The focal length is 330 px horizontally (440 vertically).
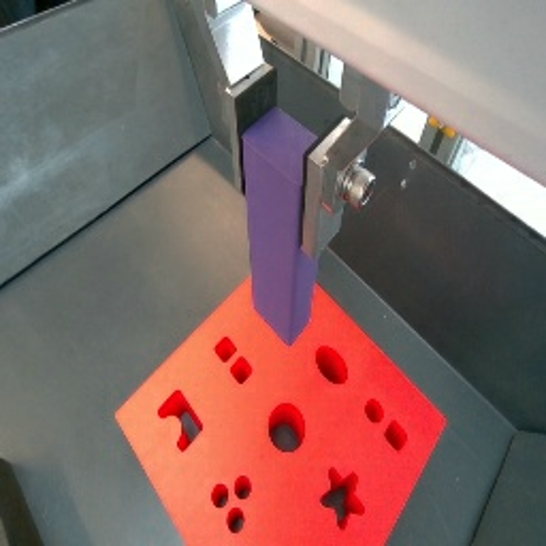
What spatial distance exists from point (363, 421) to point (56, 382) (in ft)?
1.11

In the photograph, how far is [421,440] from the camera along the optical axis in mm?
311

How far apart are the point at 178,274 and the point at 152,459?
197 mm

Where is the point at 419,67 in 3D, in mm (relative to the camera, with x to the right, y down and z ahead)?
(30, -31, 66)

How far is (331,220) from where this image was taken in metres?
0.13

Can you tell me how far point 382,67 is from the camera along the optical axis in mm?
71

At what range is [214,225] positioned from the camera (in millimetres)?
488

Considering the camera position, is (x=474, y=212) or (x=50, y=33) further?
(x=50, y=33)

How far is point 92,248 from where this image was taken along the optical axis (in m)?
0.46

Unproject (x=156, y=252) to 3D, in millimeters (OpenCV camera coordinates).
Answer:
(-154, -21, 464)

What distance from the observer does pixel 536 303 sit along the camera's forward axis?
31.1 centimetres

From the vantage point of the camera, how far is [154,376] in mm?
332

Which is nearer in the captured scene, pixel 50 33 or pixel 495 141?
pixel 495 141

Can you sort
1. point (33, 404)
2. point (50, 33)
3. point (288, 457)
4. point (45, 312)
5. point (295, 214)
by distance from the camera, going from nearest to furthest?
point (295, 214) → point (288, 457) → point (33, 404) → point (45, 312) → point (50, 33)

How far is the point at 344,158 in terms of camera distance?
10.8 centimetres

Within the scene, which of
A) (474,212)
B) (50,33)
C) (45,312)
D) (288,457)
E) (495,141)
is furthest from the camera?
(50,33)

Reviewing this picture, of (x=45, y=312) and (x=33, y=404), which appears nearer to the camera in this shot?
(x=33, y=404)

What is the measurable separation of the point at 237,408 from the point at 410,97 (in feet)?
0.94

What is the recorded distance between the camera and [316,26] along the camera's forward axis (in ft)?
0.26

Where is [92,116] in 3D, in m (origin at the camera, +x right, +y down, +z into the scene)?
(-0.255, -0.172, 0.483)

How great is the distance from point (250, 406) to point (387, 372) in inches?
5.61

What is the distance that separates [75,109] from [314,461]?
471 mm

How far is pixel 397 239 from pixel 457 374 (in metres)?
0.14
